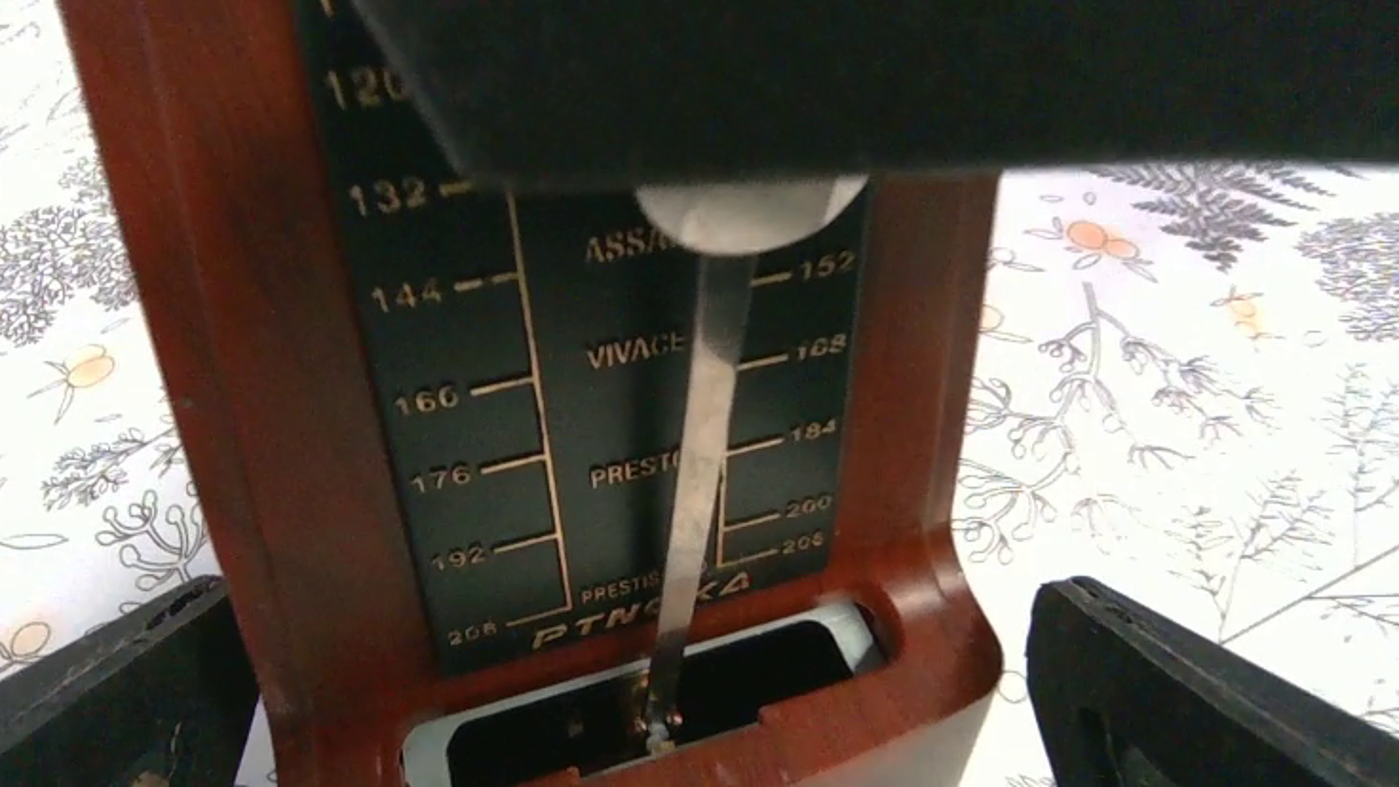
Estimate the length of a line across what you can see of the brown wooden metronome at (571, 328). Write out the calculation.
True size ≈ 6.6 cm
Edge pixels: (152, 331), (975, 327)
Apparent size = √((975 − 152)² + (331 − 327)²) = 823 px
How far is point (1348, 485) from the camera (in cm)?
18.5
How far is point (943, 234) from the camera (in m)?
0.068
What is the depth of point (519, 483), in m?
0.067
